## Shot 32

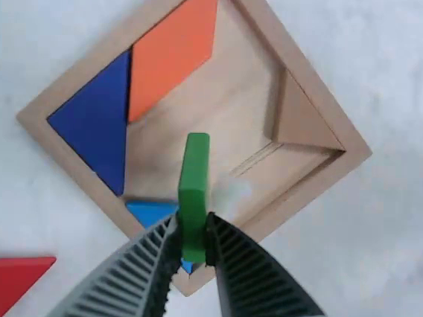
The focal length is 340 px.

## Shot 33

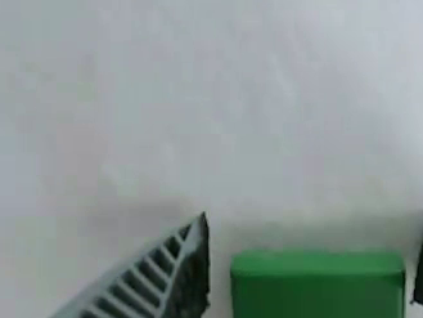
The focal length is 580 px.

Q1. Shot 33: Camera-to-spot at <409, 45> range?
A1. ~10.7 centimeters

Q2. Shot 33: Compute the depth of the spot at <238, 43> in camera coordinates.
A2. ~11.2 centimeters

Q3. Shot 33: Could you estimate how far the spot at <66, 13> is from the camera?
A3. ~11.5 centimeters

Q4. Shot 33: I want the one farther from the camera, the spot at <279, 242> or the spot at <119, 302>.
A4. the spot at <279, 242>

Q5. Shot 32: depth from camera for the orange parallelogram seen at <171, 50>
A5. ~15.7 centimeters

